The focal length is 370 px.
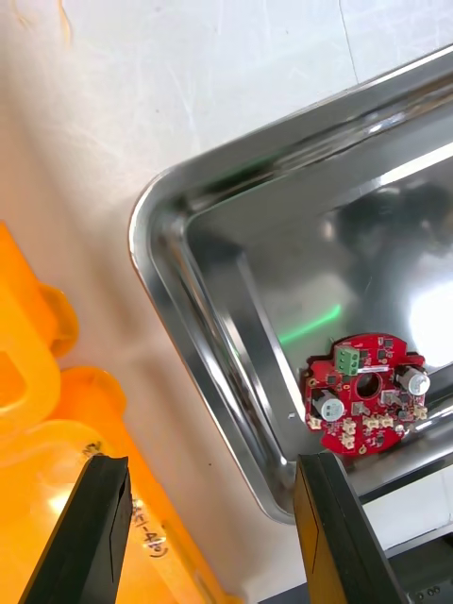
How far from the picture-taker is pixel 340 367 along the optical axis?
9.64 inches

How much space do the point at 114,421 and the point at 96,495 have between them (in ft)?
0.445

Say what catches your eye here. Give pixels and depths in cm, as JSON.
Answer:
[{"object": "round red circuit board", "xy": [368, 392], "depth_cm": 26.1}, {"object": "metal tray", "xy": [161, 255], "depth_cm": 20.0}]

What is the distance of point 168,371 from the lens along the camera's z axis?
0.244 m

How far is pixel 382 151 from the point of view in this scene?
0.216 m

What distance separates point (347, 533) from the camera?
0.245 ft

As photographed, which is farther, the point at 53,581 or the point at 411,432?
the point at 411,432

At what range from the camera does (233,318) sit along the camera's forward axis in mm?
236

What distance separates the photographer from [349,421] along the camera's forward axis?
0.255 metres

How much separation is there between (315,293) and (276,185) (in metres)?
0.073

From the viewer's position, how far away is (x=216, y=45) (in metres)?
0.189

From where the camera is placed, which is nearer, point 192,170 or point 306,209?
point 192,170

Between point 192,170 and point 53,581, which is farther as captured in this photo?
point 192,170

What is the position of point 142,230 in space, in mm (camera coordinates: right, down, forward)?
(-37, -31, 183)

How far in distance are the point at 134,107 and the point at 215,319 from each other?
128 millimetres

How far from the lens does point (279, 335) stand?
0.244 metres

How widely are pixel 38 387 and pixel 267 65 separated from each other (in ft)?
0.644

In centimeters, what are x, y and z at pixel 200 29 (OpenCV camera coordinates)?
(-0.9, -13.4, 18.6)
